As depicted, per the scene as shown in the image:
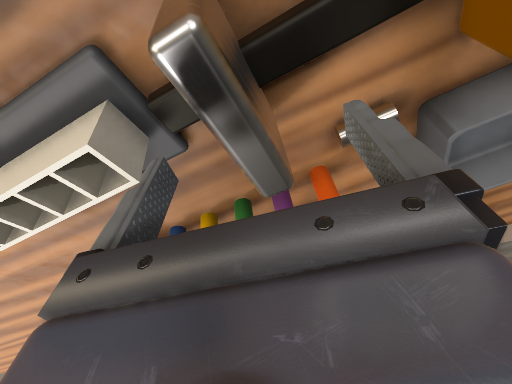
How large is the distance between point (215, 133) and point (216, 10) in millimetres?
64

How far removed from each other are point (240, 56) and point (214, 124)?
0.058m

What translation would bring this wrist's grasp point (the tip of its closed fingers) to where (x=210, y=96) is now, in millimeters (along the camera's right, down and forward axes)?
(-17, -12, -48)

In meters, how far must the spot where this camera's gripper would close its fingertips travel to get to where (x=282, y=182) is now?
0.029

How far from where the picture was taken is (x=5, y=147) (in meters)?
0.196

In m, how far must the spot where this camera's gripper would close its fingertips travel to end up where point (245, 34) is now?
0.080

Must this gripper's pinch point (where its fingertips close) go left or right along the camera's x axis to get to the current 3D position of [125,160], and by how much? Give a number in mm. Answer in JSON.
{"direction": "left", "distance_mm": 88}

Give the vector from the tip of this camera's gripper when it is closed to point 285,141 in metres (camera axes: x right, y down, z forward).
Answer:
(0.031, -0.021, 0.092)

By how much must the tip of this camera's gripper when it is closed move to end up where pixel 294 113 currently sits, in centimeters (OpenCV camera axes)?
(3.7, -4.2, 6.9)

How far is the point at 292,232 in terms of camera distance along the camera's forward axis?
0.062m

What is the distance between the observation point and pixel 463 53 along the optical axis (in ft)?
0.660

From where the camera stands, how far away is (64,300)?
0.225ft

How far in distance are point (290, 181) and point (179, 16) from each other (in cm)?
10.1

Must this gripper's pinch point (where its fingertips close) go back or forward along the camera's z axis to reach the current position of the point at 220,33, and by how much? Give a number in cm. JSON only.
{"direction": "back", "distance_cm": 4.4}

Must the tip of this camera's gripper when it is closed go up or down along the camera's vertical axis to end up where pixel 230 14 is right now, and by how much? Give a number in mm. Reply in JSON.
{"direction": "up", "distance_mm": 85}

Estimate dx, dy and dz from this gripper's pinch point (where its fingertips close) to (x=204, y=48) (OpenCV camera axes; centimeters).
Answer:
(-1.7, -2.4, -6.2)

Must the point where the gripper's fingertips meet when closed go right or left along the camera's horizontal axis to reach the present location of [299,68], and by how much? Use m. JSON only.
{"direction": "right", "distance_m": 0.036}

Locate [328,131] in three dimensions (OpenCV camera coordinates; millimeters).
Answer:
(71, -59, 244)

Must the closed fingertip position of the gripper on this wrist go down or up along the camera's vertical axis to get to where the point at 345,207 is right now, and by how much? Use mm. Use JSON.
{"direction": "down", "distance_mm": 32}

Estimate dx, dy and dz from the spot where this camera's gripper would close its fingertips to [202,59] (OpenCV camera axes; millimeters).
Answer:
(-18, -21, -60)
